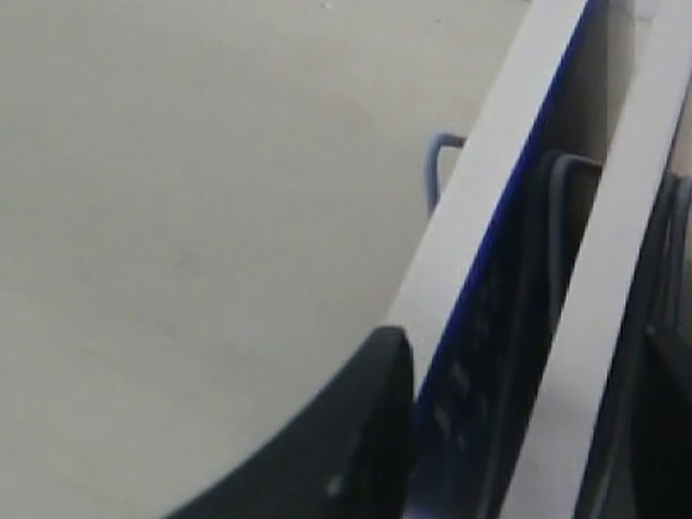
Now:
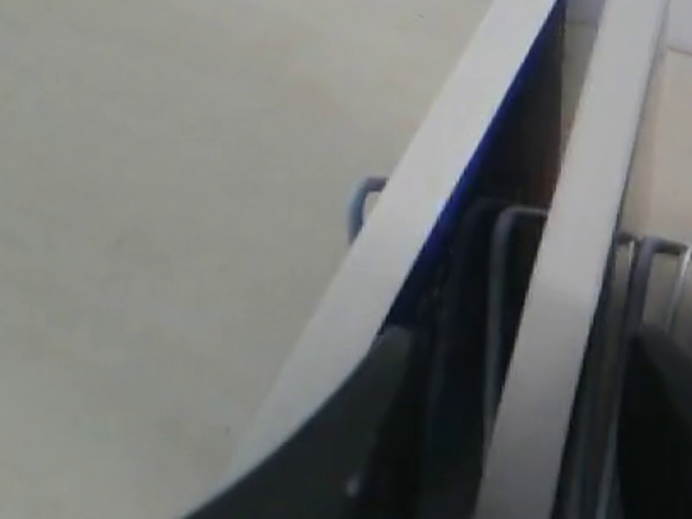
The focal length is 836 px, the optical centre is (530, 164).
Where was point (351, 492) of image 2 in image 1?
on the gripper
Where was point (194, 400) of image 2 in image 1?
[264, 402]
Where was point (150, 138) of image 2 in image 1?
[196, 163]
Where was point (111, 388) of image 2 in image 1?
[186, 398]
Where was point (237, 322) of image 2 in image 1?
[294, 326]
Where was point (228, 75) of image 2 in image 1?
[261, 96]
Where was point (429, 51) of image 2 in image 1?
[446, 53]
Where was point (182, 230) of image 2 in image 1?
[235, 246]
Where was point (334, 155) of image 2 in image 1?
[367, 162]
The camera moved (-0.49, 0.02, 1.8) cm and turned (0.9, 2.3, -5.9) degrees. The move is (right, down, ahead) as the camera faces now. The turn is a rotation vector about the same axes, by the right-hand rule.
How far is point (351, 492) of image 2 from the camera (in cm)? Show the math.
Match in image 1: it moves with the camera, so can't triangulate
Depth ~ 7.5 cm
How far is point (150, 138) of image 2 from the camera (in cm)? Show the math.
Match in image 1: (196, 163)
Lens distortion: small
Corrected for the turn = (196, 163) rotated by (-0.9, -2.3, 5.9) degrees = (158, 140)
Parallax in x = 158 - 150 = 8 px, too small to triangulate
Depth ~ 41.2 cm
